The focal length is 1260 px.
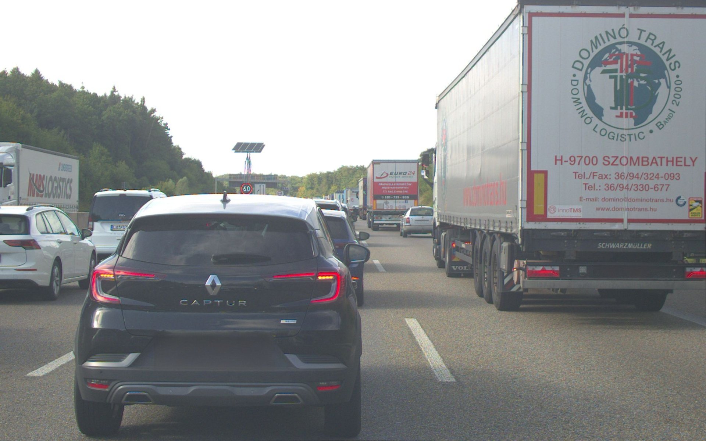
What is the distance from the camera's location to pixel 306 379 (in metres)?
7.30

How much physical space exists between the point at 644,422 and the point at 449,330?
6.47 m

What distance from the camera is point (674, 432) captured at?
8524 mm

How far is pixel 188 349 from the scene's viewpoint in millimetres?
7321

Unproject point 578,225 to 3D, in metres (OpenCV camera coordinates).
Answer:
(2.71, 0.11, 14.94)

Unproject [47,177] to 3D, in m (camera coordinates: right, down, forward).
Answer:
(-14.89, -1.89, 61.92)

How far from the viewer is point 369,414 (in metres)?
9.15

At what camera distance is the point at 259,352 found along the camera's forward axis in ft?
24.1

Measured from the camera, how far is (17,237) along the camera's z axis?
60.2 ft

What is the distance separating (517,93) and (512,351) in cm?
331

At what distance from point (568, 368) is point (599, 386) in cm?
116

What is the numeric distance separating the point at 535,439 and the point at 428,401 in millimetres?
1613

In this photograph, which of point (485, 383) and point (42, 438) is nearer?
point (42, 438)

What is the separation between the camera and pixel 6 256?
60.0 feet

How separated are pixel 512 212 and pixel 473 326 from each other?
5.61ft

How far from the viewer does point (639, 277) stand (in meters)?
15.2

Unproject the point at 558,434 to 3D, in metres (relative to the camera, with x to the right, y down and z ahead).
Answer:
(1.38, 1.44, 8.38)

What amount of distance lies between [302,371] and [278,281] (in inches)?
21.5

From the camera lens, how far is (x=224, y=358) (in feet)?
23.9

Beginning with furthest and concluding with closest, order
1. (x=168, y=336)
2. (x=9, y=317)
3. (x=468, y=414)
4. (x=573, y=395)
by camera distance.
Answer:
(x=9, y=317), (x=573, y=395), (x=468, y=414), (x=168, y=336)

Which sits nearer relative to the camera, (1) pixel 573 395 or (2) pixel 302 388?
(2) pixel 302 388

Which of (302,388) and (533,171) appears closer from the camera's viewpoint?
(302,388)

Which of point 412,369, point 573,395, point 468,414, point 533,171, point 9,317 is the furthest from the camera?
point 9,317
